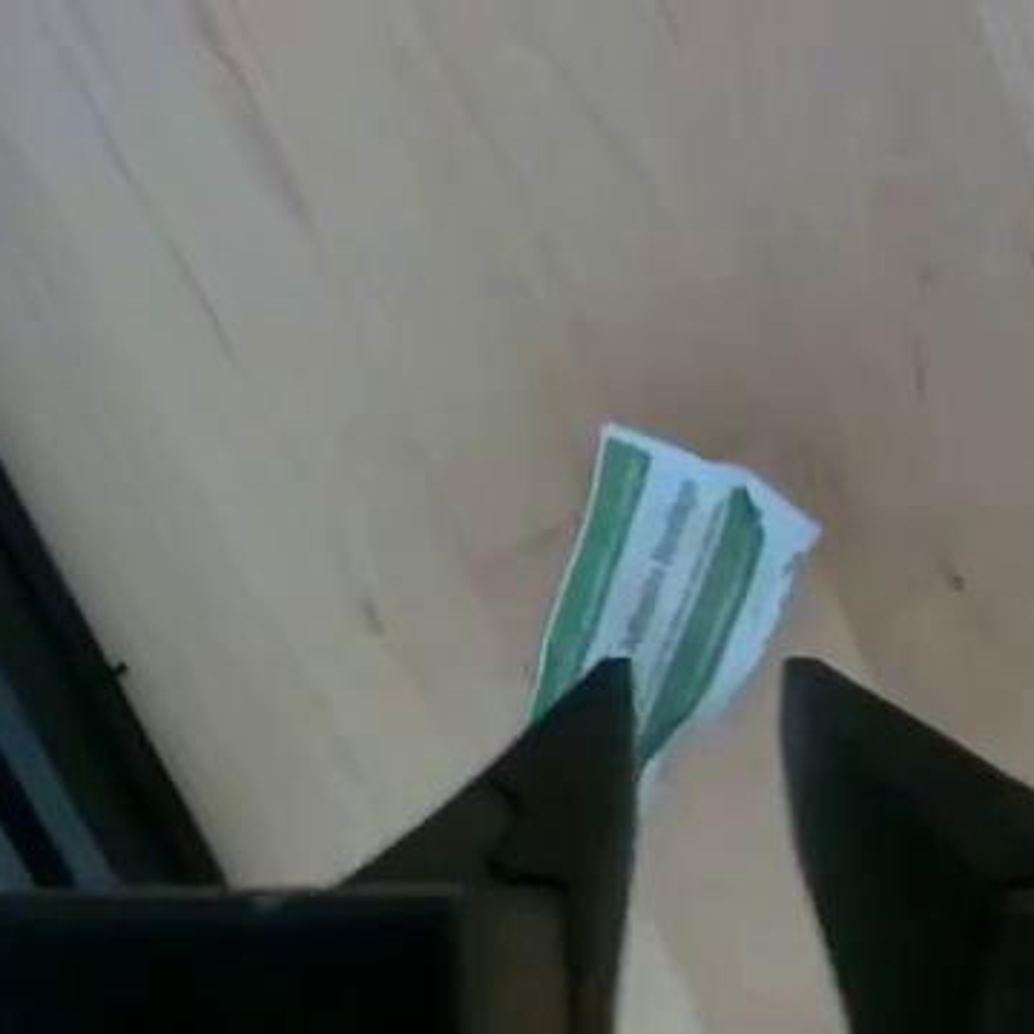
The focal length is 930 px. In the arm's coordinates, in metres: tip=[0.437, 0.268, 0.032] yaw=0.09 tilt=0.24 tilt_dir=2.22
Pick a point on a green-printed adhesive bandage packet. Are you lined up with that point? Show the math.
Green-printed adhesive bandage packet: at (696, 535)
Where the gripper would land: (709, 631)
Error right in the picture ≈ -0.002 m
Error up in the picture ≈ 0.014 m
Picture right, in the arm's axes = (cos(yaw), sin(yaw)) = (cos(0.09), sin(0.09)) = (0.996, 0.090)
Picture up, in the arm's axes = (-sin(yaw), cos(yaw)) = (-0.090, 0.996)
Move = error right * picture right + error up * picture up = -0.002 * (0.996, 0.090) + 0.014 * (-0.090, 0.996) = (-0.003, 0.014) m
Target = tip + move = (0.437, 0.268) + (-0.003, 0.014) = (0.434, 0.282) m
Length of the move = sqrt((-0.003)^2 + 0.014^2) = 0.014 m
Lined up (within 0.02 m)? 0.014 < 0.02, so yes
